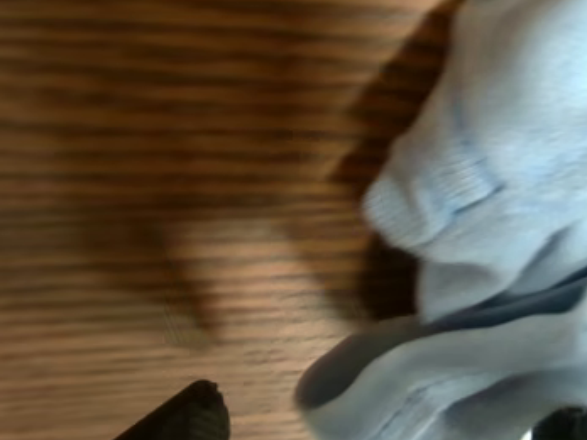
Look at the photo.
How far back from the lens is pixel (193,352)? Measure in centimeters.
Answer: Its depth is about 10.9 centimeters.
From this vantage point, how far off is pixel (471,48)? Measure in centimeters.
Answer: Roughly 7.6 centimeters from the viewpoint.
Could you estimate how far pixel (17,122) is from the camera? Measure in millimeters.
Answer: Maybe 89 millimeters.
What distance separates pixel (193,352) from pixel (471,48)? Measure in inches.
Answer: Roughly 2.9 inches in a straight line.
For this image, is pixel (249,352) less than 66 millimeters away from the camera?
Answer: no
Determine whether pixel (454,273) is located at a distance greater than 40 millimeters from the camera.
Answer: yes
